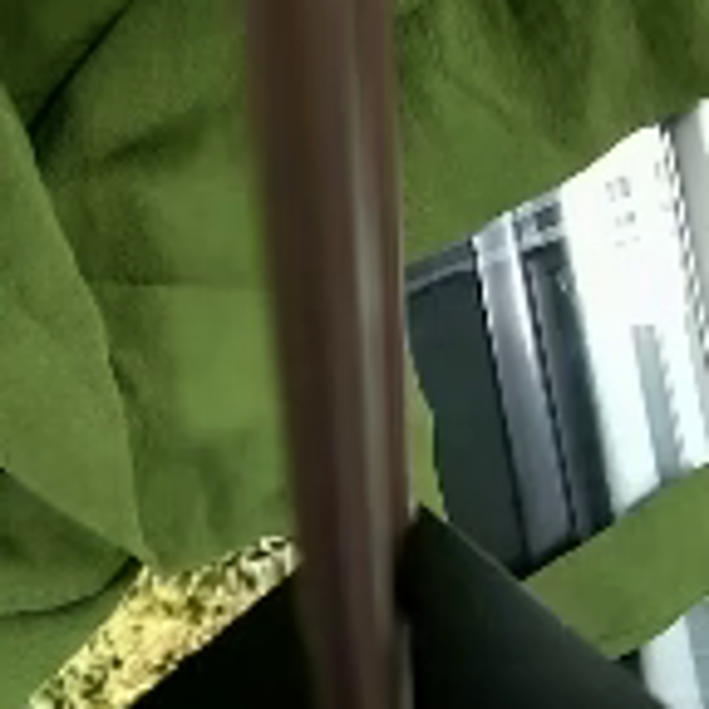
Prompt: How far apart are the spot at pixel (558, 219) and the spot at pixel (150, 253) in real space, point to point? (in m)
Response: 0.141m

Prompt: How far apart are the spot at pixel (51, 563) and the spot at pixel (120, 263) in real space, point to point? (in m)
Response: 0.056m

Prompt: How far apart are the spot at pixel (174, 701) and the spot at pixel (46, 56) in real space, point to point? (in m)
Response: 0.173m

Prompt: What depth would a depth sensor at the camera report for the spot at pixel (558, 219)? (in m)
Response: 0.322m

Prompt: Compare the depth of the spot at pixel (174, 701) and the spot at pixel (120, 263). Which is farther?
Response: the spot at pixel (120, 263)

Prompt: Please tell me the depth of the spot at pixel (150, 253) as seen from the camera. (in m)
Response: 0.217m

